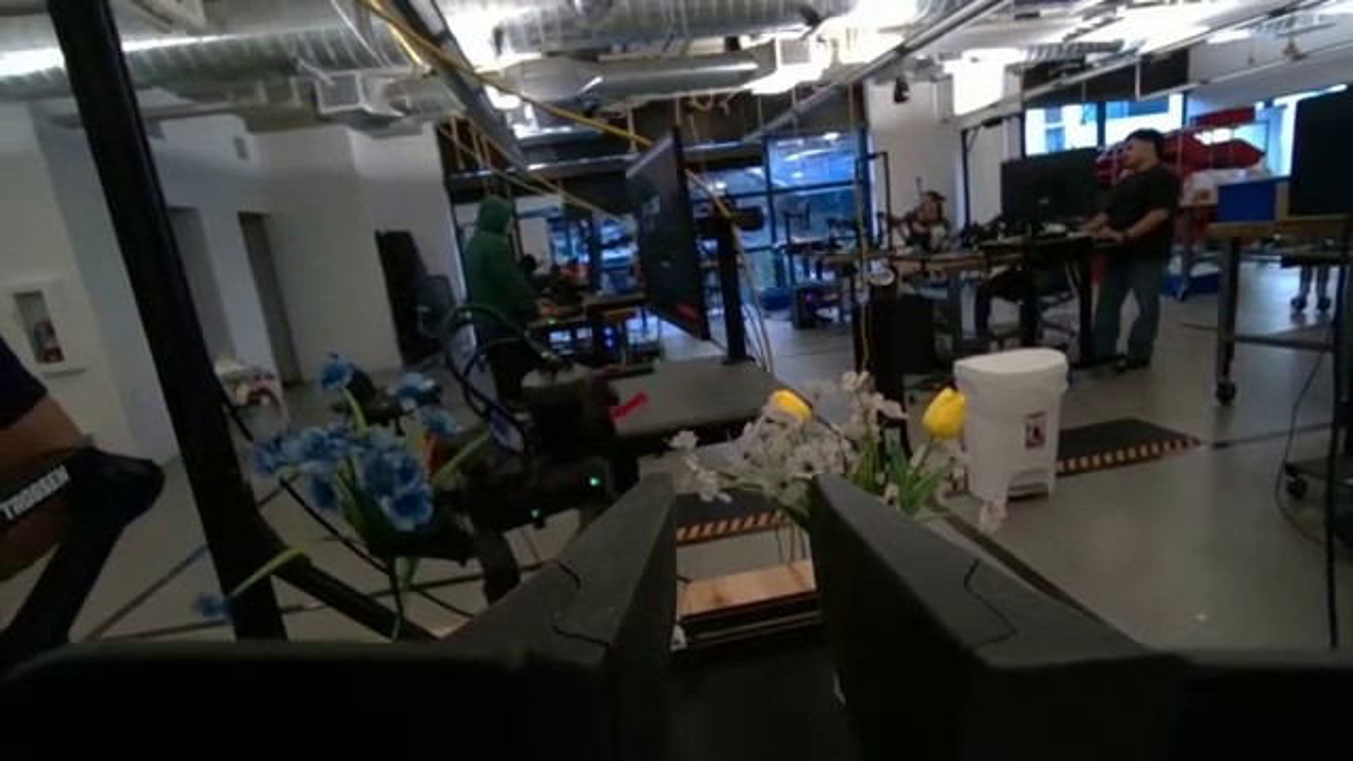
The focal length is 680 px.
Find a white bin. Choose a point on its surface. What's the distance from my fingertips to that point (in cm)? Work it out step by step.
Where the fingertips would meet: at (747, 497), depth ≈ 10.9 cm
White bin: at (1011, 381), depth ≈ 273.9 cm
Ahead = object depth - fingertip depth = 273.9 - 10.9 = 263.0 cm
Right of the fingertips ≈ 131.9 cm
Down from the fingertips ≈ -1.6 cm
Total distance = √(ahead² + right² + down²) = √(263.0² + 131.9² + (-1.6)²) = 294.2 cm
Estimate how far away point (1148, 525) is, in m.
2.56
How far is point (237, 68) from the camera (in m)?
4.22
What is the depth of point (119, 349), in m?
4.65
